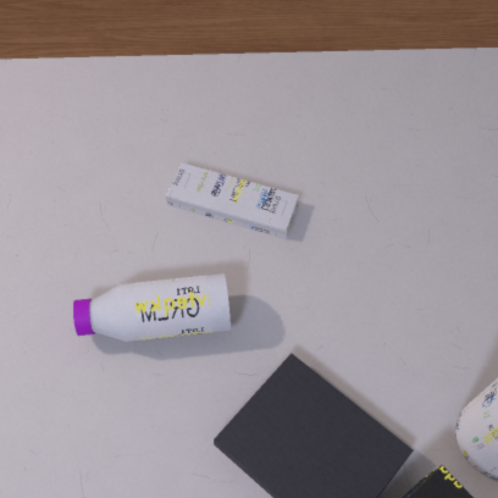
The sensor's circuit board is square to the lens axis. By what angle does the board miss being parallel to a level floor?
30°
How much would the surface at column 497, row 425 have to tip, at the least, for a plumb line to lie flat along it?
0°
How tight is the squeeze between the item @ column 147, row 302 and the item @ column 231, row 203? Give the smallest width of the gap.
0.067 m
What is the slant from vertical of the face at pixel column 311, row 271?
90°
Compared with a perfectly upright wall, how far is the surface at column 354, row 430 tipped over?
90°
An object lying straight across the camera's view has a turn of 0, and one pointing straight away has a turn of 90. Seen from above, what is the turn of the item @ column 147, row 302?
8°
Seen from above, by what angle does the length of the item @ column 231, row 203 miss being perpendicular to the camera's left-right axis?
75°
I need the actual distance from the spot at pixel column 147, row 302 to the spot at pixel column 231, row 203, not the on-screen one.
0.137 m
